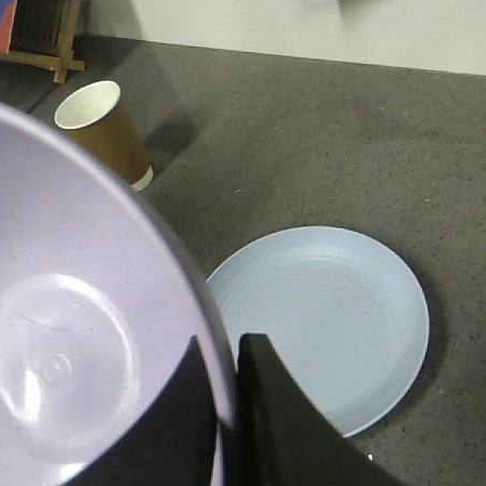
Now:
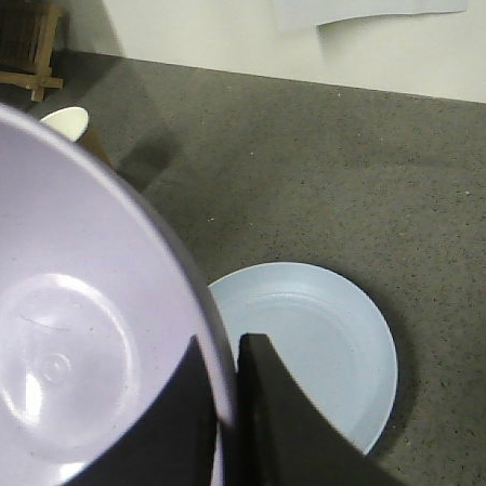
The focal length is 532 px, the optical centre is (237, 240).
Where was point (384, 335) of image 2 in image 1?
[416, 293]
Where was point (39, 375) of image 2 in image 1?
moved
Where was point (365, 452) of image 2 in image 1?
[397, 400]
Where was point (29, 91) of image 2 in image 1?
[52, 73]
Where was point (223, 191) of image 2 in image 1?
[249, 164]
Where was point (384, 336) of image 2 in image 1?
[416, 294]
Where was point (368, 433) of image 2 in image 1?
[400, 383]
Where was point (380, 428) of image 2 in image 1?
[412, 378]
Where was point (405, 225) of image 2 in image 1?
[430, 192]
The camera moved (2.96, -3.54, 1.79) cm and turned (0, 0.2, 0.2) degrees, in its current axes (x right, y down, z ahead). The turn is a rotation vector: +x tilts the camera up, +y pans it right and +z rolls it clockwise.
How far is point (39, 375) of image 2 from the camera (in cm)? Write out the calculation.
Match in image 1: it moved, so can't triangulate
Estimated depth ≈ 15.5 cm
